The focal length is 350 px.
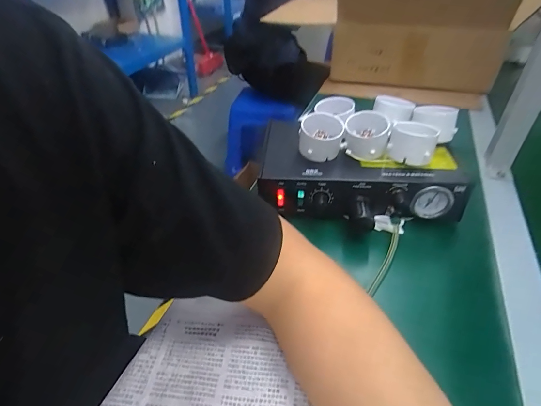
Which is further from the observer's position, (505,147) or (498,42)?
(498,42)

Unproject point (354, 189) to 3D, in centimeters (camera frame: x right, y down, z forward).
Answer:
(9.5, -1.5, 39.1)

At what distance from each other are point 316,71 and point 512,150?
1.155 m

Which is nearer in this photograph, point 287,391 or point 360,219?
point 287,391

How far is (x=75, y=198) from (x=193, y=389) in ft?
0.571

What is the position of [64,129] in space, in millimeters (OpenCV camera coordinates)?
(-112, -40, 190)

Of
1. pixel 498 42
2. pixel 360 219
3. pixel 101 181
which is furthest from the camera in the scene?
pixel 498 42

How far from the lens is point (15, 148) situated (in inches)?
6.94

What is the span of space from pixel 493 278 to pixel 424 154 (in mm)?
169

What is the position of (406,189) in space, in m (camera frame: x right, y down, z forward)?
(0.151, -0.016, 0.384)

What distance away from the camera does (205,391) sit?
0.890 ft

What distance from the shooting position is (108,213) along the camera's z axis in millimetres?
213

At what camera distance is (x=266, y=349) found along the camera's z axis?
0.293 m

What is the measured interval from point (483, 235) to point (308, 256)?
24.1 centimetres

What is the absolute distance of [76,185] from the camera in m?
0.198

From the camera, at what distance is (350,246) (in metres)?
0.414

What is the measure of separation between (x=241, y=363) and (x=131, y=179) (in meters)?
0.176

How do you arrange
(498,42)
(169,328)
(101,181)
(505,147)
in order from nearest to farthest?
(101,181) < (169,328) < (505,147) < (498,42)

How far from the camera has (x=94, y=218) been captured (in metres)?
0.212

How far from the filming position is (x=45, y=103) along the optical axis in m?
0.184

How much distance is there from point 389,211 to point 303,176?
0.107 meters

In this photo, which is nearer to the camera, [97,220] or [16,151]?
[16,151]

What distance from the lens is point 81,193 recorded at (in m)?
0.200
